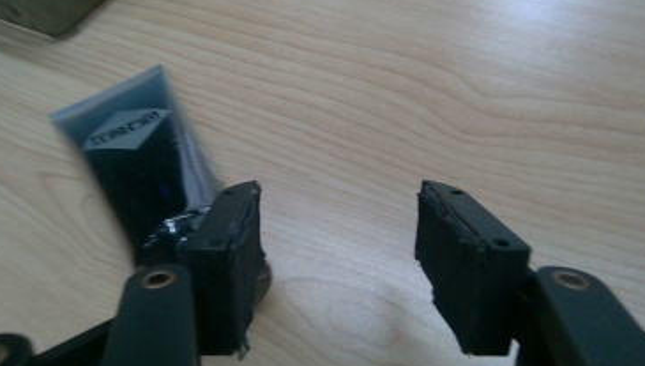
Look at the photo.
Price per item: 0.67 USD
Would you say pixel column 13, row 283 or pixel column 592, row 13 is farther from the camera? pixel column 592, row 13
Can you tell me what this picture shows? Two dark gripper fingers are open above a light wood-grain surface, with a dark, shiny tube-like item with a pale label beside the left finger.
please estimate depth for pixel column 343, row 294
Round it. 14 cm
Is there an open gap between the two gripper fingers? Yes, there is
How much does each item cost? 0.67 USD
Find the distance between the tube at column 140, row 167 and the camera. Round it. 15 cm
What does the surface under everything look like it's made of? Light wood or wood-look laminate
